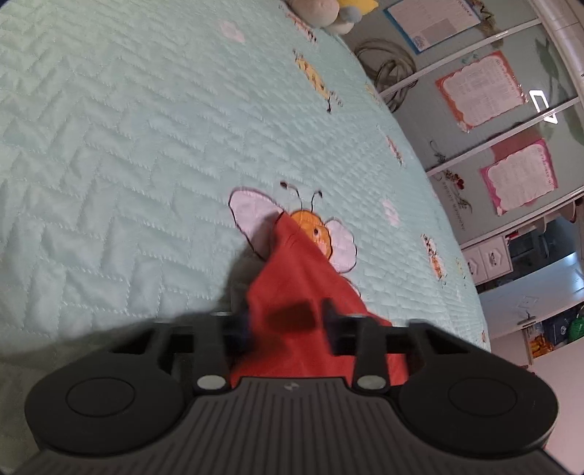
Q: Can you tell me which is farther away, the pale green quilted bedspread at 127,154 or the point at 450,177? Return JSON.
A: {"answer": "point at 450,177"}
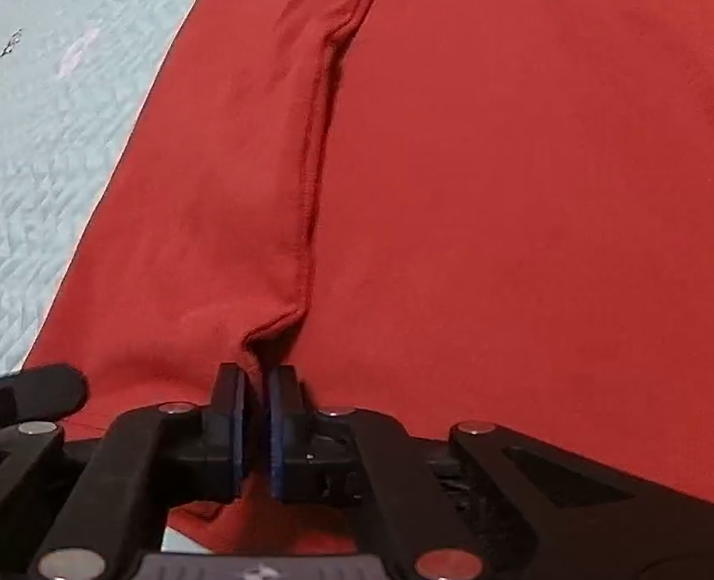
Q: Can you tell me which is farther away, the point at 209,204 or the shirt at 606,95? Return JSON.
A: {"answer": "point at 209,204"}
